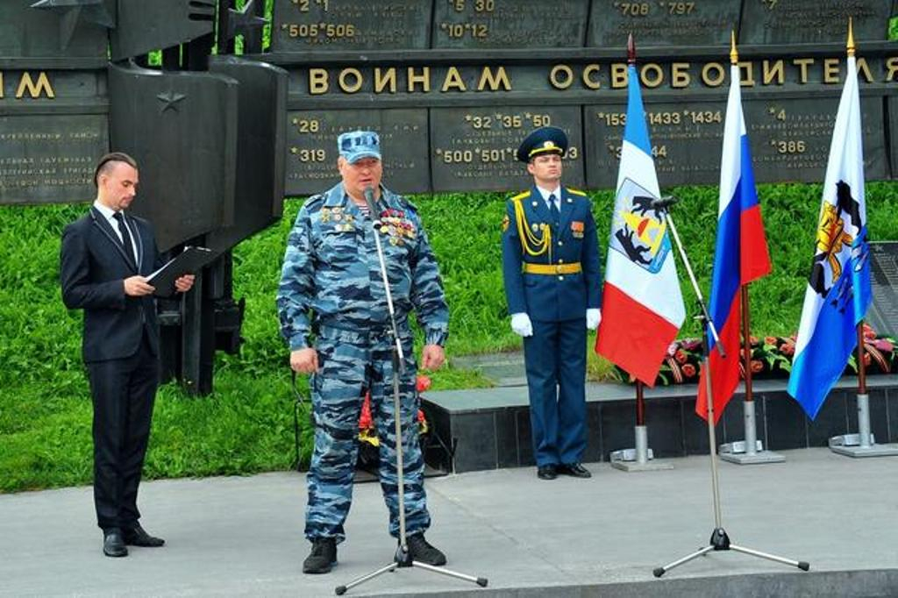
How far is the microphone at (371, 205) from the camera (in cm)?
933.1
